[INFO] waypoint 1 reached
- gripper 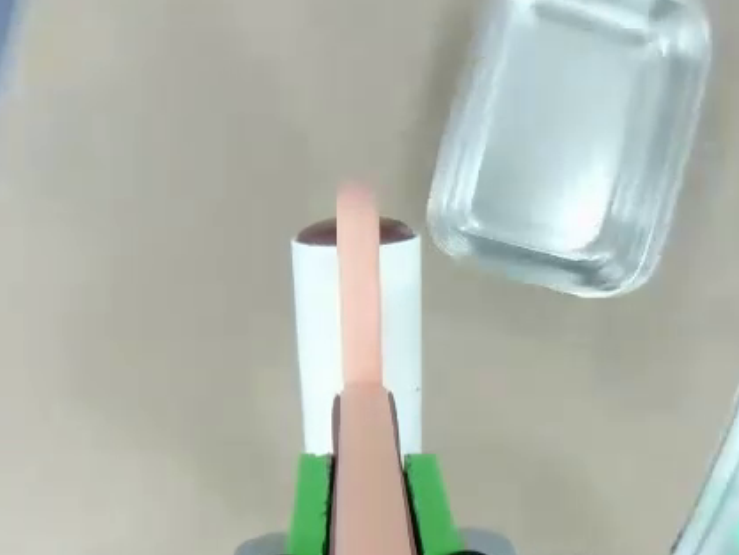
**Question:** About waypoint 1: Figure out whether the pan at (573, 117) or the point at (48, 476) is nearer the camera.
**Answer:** pan at (573, 117)

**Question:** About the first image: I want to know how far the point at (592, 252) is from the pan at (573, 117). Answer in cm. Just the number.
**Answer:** 9

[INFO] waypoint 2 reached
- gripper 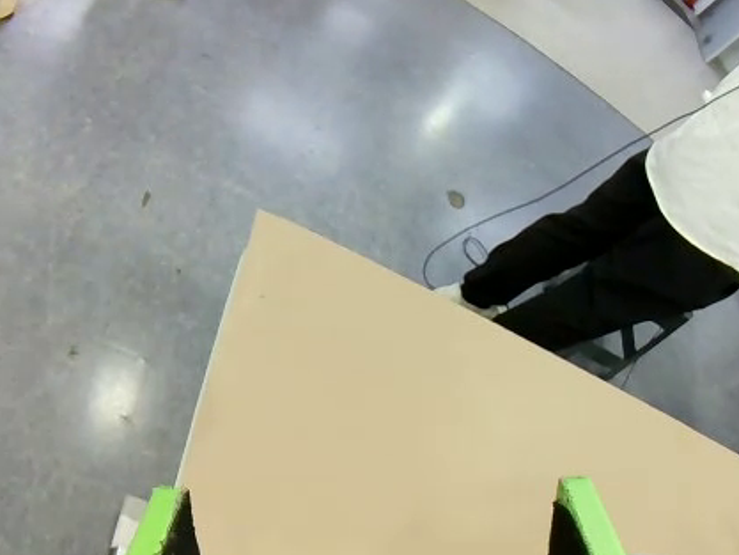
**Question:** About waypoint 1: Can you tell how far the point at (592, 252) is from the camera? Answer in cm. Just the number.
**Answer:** 40

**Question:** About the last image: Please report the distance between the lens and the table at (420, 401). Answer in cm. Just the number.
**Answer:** 54

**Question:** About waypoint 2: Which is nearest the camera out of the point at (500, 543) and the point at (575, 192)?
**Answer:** point at (500, 543)

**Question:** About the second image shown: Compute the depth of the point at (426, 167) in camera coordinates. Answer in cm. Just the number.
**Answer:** 215

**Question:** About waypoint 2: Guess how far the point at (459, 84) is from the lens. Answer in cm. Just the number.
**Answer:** 258

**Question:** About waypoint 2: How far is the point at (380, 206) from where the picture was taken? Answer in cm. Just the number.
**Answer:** 193

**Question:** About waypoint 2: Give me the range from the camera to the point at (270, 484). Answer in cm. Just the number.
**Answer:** 43

